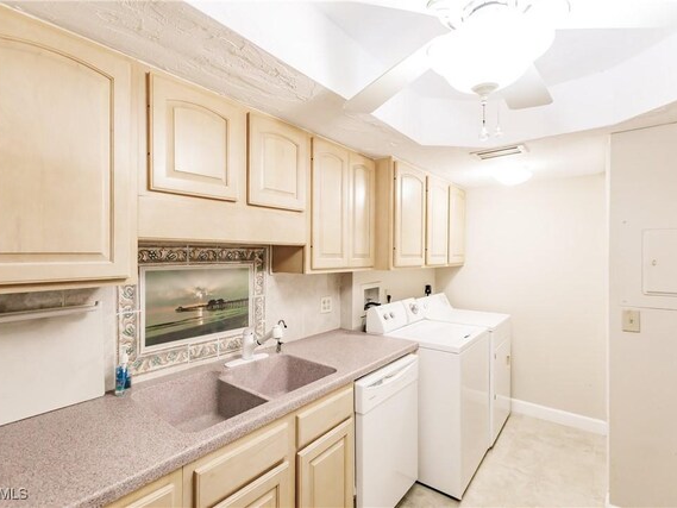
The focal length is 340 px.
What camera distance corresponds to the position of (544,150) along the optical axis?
2.20 meters

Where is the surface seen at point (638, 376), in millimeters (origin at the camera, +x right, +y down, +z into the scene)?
(1599, 655, 1878)

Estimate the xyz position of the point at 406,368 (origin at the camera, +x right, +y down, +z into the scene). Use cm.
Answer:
(39, 66, 199)

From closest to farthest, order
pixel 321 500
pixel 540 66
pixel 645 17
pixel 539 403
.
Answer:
pixel 645 17, pixel 321 500, pixel 540 66, pixel 539 403

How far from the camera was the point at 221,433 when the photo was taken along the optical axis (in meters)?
1.07

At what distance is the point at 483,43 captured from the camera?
2.72 feet

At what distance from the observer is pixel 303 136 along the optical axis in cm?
180

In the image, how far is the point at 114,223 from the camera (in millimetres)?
1071

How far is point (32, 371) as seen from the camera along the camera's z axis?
113cm

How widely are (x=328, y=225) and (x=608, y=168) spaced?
160 centimetres

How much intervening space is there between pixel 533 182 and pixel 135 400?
335cm

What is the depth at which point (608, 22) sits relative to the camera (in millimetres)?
857

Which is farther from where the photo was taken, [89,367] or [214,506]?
[89,367]

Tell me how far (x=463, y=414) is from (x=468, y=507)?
1.69ft

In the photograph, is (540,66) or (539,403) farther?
(539,403)

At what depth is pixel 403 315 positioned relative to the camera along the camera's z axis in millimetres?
2624

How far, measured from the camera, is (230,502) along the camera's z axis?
109 cm

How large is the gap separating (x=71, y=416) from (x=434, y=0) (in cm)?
169

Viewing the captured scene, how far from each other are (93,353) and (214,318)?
57 centimetres

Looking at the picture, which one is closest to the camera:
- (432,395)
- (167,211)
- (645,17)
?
(645,17)

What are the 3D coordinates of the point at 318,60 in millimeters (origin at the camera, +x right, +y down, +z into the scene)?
(-81, -765, 1338)

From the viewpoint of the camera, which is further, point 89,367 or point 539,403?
point 539,403

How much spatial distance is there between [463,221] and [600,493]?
2244 mm
